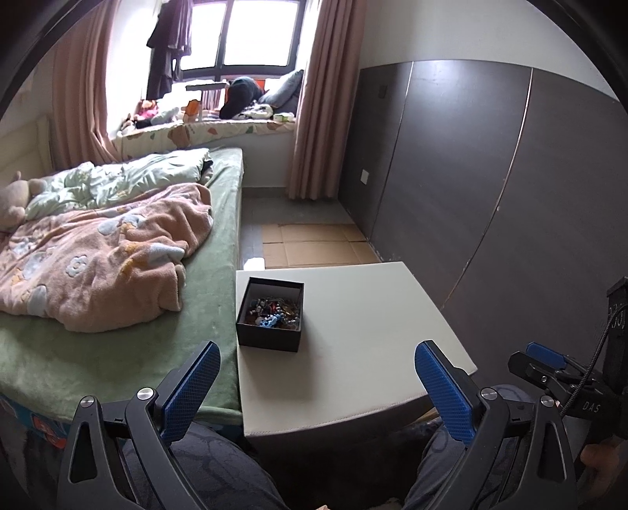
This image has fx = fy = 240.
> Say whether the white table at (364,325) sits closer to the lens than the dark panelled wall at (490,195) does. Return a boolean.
true
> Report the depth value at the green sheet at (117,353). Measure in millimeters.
around 310 millimetres
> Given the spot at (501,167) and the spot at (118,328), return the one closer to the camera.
the spot at (118,328)
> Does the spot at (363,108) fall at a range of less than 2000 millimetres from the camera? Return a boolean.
true
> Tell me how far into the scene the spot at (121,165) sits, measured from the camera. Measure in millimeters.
around 848 millimetres
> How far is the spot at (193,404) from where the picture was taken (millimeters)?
around 82 millimetres
